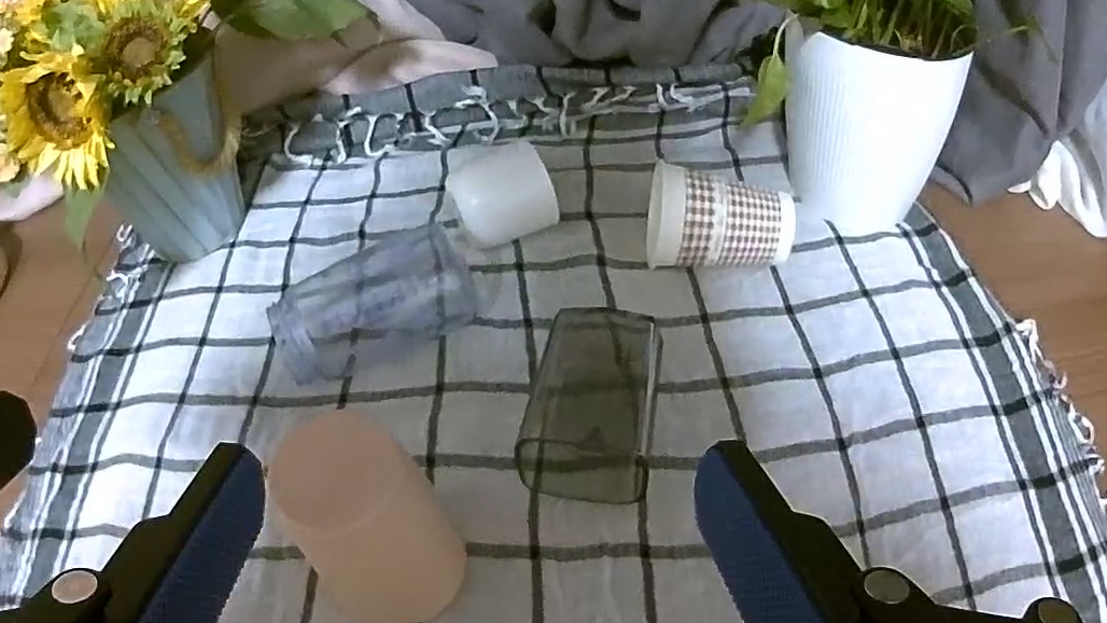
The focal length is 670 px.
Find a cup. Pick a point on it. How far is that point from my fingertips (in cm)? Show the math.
Where the fingertips would meet: at (482, 457), depth ≈ 12.9 cm
Cup: at (704, 221), depth ≈ 40.4 cm
Forward = object depth - fingertip depth = 40.4 - 12.9 = 27.5 cm
Right of the fingertips ≈ 14.4 cm
Down from the fingertips ≈ -7.0 cm
Total distance = √(forward² + right² + down²) = √(27.5² + 14.4² + (-7.0)²) = 31.8 cm
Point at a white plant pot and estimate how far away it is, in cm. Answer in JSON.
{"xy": [866, 114], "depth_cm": 37.2}
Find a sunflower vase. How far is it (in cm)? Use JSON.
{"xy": [172, 182], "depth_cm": 47.8}
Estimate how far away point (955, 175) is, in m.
0.456
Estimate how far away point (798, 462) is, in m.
0.327
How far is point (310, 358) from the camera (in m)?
0.411
